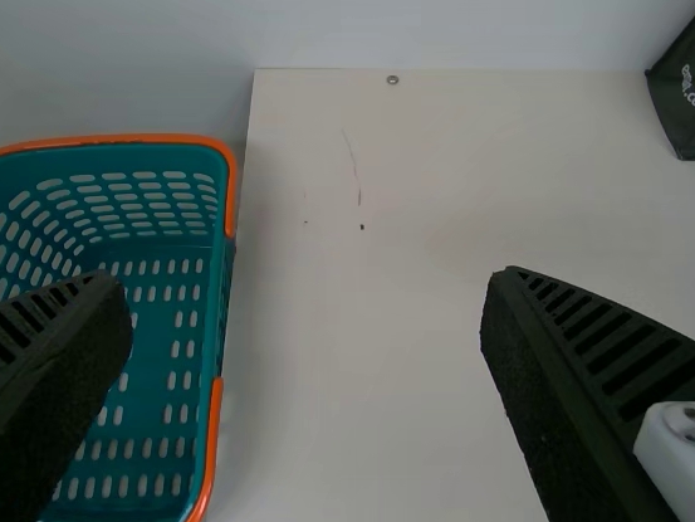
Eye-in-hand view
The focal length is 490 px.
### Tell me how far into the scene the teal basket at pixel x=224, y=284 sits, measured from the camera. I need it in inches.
17.2 inches

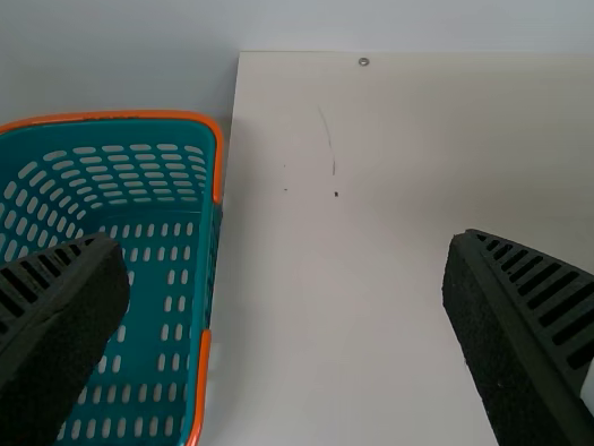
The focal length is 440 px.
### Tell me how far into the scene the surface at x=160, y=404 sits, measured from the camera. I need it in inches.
21.8 inches

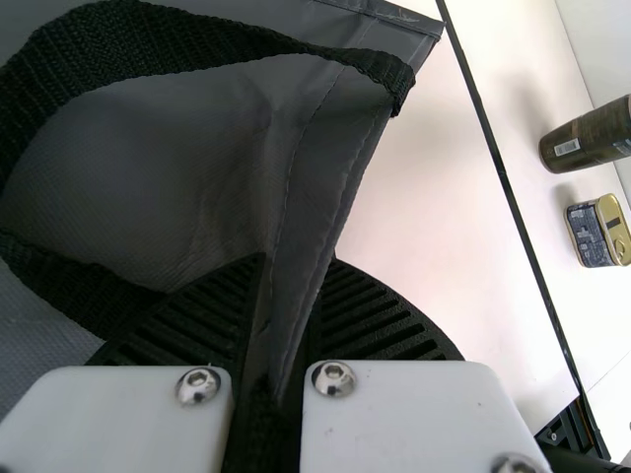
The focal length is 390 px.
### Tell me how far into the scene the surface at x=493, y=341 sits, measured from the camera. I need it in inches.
17.2 inches

